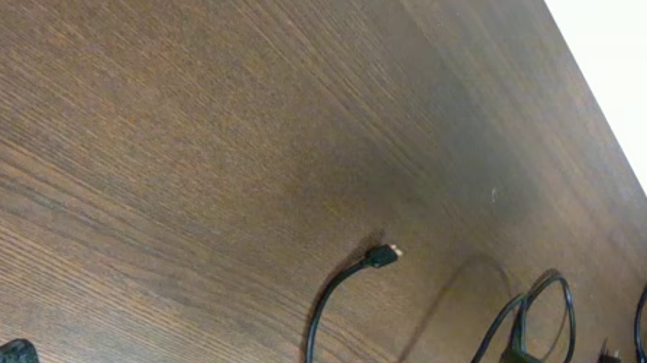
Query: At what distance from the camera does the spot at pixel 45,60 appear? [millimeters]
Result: 227 millimeters
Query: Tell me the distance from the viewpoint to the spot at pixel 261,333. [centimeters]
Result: 31.9 centimeters
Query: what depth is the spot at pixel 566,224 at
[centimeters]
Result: 57.6 centimeters
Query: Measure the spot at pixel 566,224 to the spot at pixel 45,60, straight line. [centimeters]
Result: 56.0 centimeters
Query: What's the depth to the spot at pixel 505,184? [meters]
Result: 0.491 meters
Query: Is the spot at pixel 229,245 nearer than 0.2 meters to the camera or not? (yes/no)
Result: No
